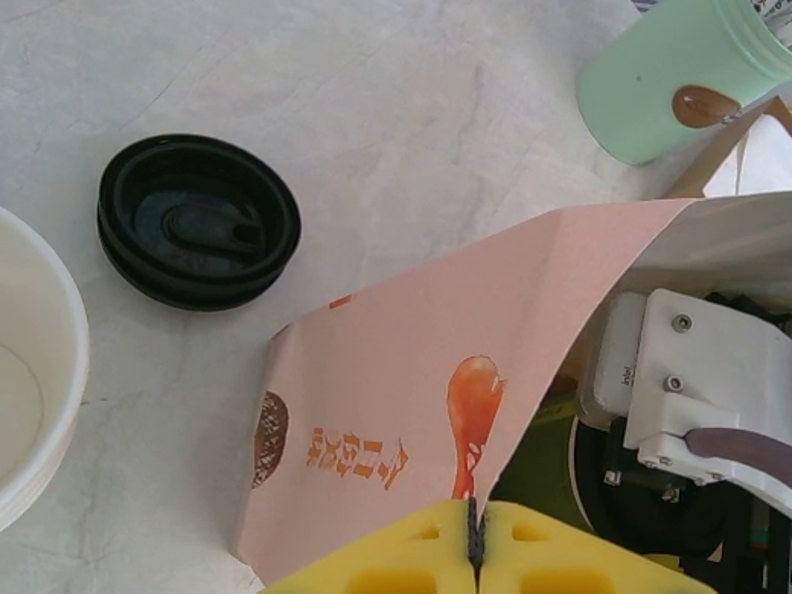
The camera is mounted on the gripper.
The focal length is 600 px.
**Question:** If the white cup at (40, 311) gets picked up only if it is not farther from the camera than the black lid at (198, 220), does the white cup at (40, 311) get picked up?
**Answer:** Yes

**Question:** Stretching a string straight from the camera to each, which of the white cup at (40, 311) or the black lid at (198, 220) needs less string?
**Answer:** The white cup

